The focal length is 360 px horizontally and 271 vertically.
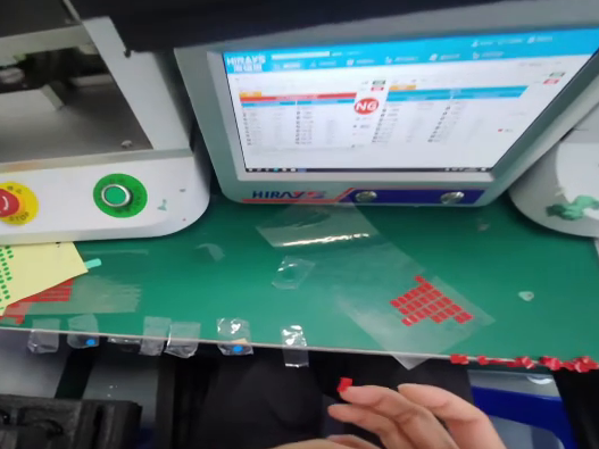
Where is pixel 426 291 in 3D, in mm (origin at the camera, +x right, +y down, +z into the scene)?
(121, 89, 369)

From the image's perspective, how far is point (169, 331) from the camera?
0.329 m

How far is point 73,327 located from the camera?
1.084ft

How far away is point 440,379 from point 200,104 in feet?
1.311

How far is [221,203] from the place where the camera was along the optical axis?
45.6cm

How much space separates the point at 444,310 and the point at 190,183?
0.298m

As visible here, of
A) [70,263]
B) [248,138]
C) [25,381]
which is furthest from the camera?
[25,381]

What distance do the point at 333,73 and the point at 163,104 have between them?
134 millimetres

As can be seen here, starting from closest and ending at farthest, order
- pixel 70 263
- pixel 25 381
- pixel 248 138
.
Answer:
pixel 248 138 → pixel 70 263 → pixel 25 381

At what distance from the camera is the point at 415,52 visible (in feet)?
0.900

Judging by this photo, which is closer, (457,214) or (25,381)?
(457,214)

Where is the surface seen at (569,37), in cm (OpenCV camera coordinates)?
(14.3, -12.9, 27.0)

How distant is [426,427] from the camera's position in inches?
6.86

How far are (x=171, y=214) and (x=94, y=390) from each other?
2.821ft

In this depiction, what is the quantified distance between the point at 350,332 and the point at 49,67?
1.616ft

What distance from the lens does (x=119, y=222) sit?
1.239ft

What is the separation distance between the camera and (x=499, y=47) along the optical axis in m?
0.273

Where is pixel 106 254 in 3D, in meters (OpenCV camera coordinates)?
(-0.225, 0.043, 0.395)

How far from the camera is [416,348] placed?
33.1 centimetres

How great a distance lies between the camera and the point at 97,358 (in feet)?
2.734

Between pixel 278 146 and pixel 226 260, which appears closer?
pixel 278 146

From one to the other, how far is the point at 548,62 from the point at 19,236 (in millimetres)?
491
